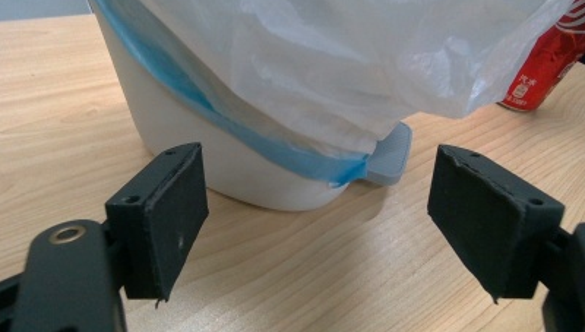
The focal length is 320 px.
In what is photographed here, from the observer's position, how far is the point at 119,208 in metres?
0.071

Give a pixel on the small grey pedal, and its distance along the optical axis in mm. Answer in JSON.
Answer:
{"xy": [389, 152], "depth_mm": 235}

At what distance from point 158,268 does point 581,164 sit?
1.267ft

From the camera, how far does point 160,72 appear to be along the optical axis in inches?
6.13

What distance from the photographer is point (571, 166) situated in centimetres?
29.8

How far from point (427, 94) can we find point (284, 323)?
13.9cm

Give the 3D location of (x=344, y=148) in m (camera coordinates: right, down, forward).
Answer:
(0.026, -0.009, 0.158)

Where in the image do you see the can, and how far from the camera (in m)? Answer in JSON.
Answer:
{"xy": [547, 54], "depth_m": 0.305}

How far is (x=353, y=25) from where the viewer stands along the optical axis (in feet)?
0.328

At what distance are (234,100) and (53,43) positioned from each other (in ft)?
1.020

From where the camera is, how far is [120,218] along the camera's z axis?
0.235ft

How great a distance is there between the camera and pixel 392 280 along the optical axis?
0.199 m

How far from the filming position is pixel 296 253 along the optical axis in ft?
0.670

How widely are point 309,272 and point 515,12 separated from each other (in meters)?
0.163

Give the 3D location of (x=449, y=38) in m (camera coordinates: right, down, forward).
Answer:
(0.050, -0.041, 0.100)

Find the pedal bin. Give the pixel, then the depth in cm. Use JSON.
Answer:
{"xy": [230, 158], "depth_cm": 18.9}

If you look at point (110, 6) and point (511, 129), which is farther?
point (511, 129)

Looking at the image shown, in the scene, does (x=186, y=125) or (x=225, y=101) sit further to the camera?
(x=186, y=125)

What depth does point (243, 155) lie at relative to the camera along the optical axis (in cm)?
18.2

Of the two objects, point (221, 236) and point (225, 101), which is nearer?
point (225, 101)
